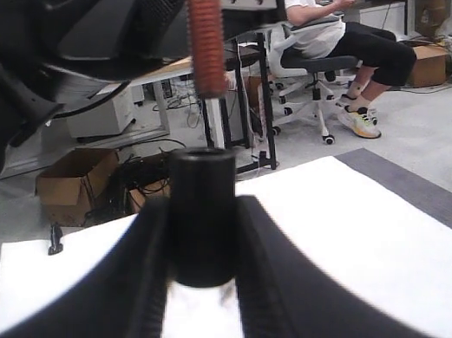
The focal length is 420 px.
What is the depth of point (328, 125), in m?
2.92
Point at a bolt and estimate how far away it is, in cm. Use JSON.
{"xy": [206, 35], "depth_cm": 11.1}
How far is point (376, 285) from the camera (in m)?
0.50
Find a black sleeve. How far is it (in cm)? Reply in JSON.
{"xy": [202, 182], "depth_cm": 10.6}
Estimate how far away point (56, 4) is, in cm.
15.2
